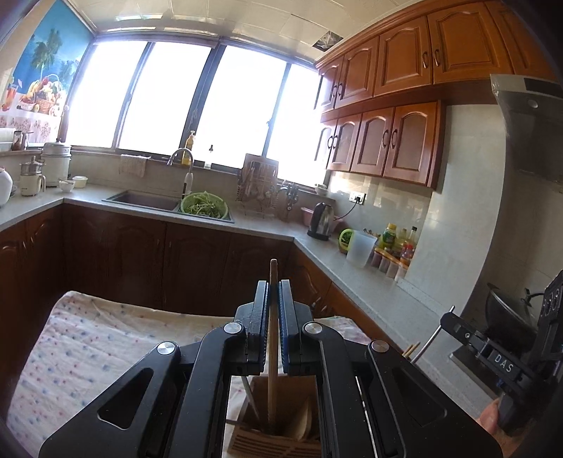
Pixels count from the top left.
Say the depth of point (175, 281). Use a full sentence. The picture puts point (175, 281) at a depth of 1144 mm.
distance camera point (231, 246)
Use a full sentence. Relative to the camera, point (231, 246) sits at a depth of 1178 mm.
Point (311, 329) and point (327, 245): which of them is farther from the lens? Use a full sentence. Of point (311, 329) and point (327, 245), the one sitting further away is point (327, 245).
